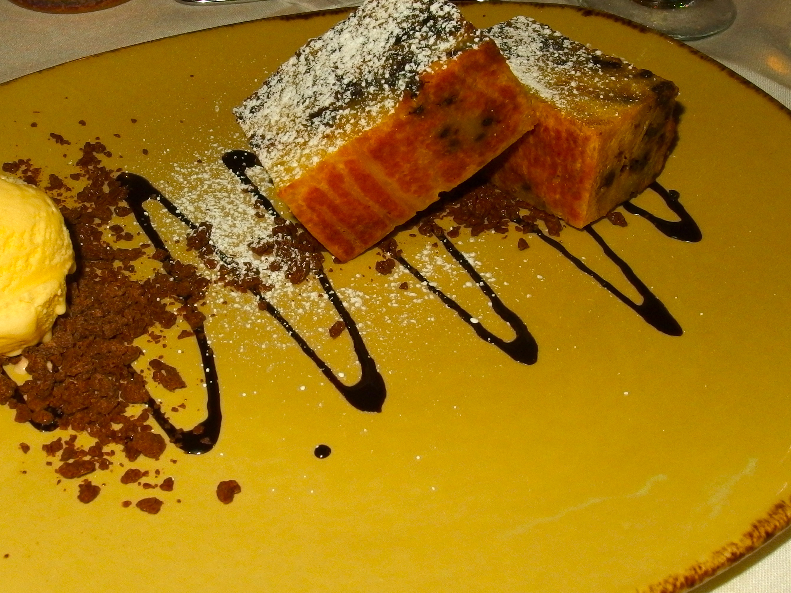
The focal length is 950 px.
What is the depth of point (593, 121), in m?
0.322
